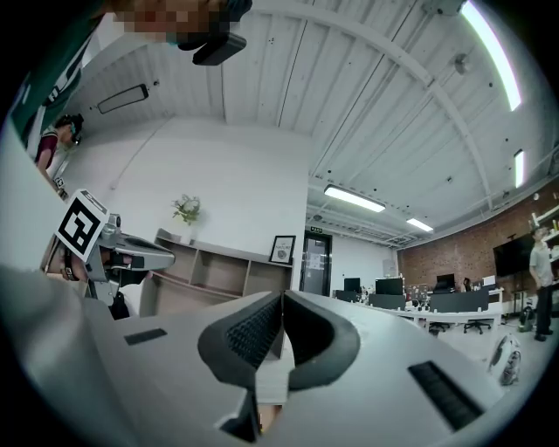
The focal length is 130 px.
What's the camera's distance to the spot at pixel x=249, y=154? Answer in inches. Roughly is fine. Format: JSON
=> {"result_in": 51}
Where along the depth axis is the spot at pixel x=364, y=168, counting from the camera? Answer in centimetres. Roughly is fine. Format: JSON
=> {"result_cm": 194}
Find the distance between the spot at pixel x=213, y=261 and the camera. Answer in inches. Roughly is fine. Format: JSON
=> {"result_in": 36}
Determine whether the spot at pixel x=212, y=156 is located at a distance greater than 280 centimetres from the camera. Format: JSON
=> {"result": false}
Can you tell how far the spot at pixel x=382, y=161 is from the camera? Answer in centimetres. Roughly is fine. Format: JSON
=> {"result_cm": 171}
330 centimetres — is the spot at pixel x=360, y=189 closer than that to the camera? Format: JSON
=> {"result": true}
